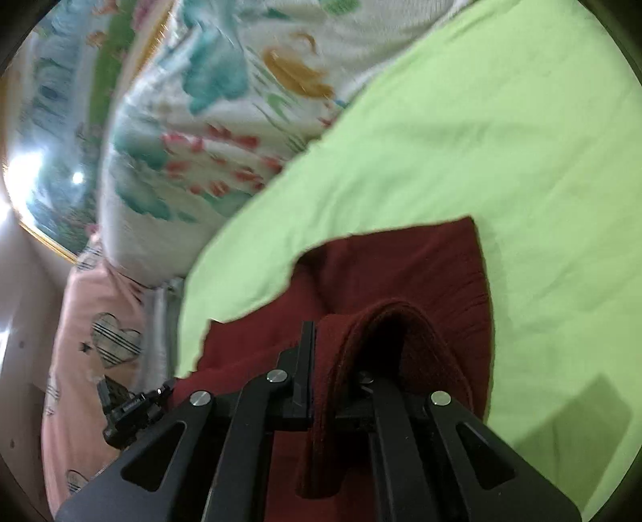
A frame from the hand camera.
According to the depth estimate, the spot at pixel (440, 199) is 154 millimeters from the camera.
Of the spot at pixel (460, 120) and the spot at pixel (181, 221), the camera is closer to the spot at pixel (460, 120).
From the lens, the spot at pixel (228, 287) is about 421 millimeters away.
